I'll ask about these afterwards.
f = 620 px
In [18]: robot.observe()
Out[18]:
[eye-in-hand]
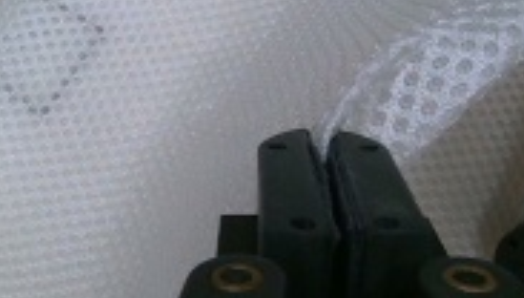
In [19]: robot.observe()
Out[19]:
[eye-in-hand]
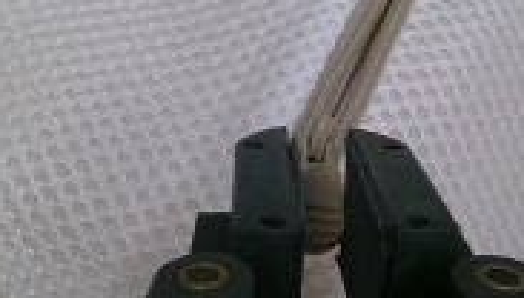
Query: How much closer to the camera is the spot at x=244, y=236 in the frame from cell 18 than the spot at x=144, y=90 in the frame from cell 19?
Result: 2.1 in
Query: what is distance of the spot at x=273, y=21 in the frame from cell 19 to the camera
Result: 6.3 in
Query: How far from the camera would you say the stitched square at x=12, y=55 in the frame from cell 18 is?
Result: 7.6 in
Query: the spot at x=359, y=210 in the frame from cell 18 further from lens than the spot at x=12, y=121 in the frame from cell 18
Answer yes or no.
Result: No
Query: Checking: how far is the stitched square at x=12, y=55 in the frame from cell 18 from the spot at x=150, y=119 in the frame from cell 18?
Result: 1.8 in
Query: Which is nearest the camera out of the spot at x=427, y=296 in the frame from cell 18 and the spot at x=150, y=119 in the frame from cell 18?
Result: The spot at x=427, y=296 in the frame from cell 18
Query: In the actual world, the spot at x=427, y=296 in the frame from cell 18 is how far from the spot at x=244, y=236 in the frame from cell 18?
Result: 1.3 in
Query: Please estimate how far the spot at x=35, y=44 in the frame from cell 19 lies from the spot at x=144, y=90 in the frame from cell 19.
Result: 1.1 in
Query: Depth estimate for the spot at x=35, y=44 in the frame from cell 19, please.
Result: 5.9 in
